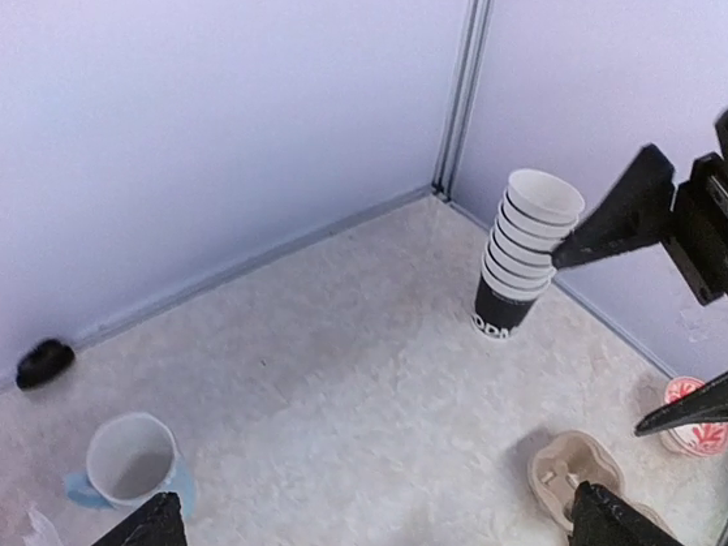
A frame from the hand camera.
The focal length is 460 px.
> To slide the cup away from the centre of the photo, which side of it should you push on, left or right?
left
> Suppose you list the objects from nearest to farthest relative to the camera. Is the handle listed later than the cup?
no
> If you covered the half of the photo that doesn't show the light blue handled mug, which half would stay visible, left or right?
left
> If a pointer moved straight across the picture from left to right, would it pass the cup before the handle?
no
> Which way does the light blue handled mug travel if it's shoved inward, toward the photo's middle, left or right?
right
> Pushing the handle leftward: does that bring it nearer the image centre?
no
